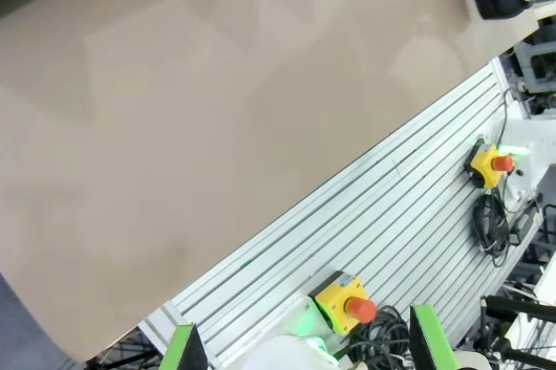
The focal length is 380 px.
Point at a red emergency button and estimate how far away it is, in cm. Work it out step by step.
Location: (360, 309)
Edge pixels: (346, 301), (374, 315)
Size in the image = √((374 − 346)² + (315 − 301)²) = 31 px
Real size ≈ 5.1 cm
Depth = focal length × real size ÷ size in the image = 380 × 5.1 ÷ 31 = 62.5 cm
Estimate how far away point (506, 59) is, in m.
2.283
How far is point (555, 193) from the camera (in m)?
2.790
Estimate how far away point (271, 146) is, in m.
0.429
